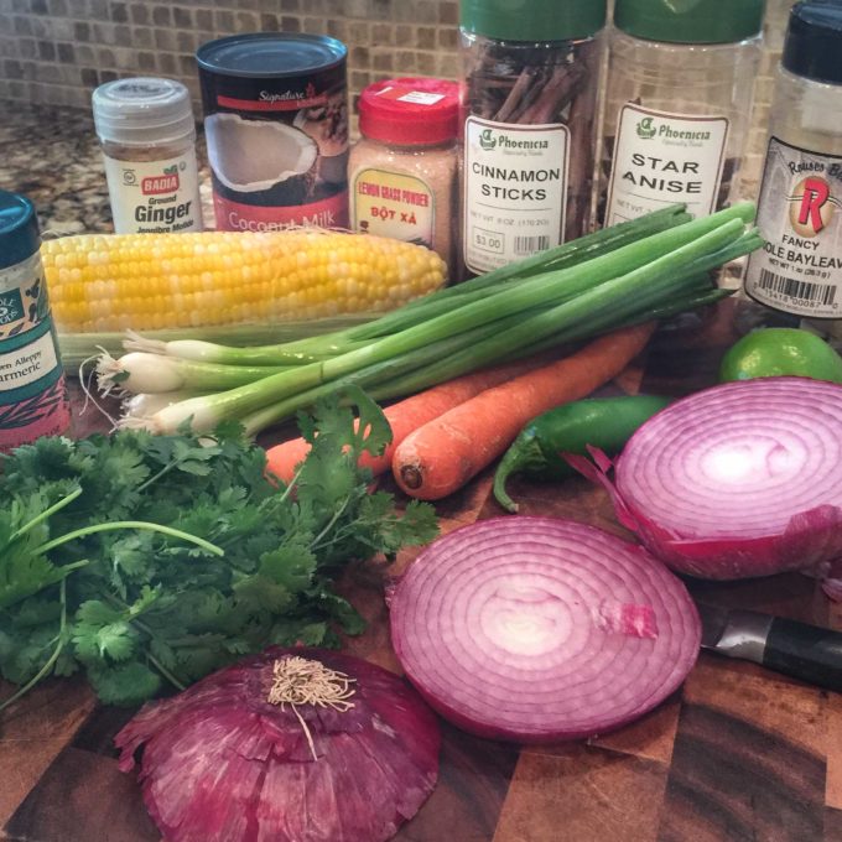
(1) Next: the carrot at pixel (405, 416) or the halved red onion at pixel (284, 755), which is closer to the camera?
A) the carrot
B) the halved red onion
Solution: B
(2) In terms of depth, which comes first from the camera: pixel (281, 635) or pixel (512, 494)?
A) pixel (512, 494)
B) pixel (281, 635)
Solution: B
(3) Could you estimate how far the green onion at pixel (479, 323) is from the camera?
A) 26 inches
B) 4 inches
C) 14 inches
D) 8 inches
Solution: A
(4) How far apart are the carrot at pixel (405, 416) and the green onion at pixel (479, 323) in real space, point to point?
A) 2 inches
B) 1 inch
Solution: A
(5) Give me the range from the camera to pixel (72, 588).
A) 21 inches
B) 4 inches
C) 12 inches
D) 7 inches
Solution: A
(6) What is the distance between the camera and pixel (20, 412)?
A) 44 inches
B) 23 inches
Solution: B
(7) Taking depth into account, what's the distance between the halved red onion at pixel (284, 755) and pixel (20, 412)? Roughly is fine.
Solution: 7 inches.
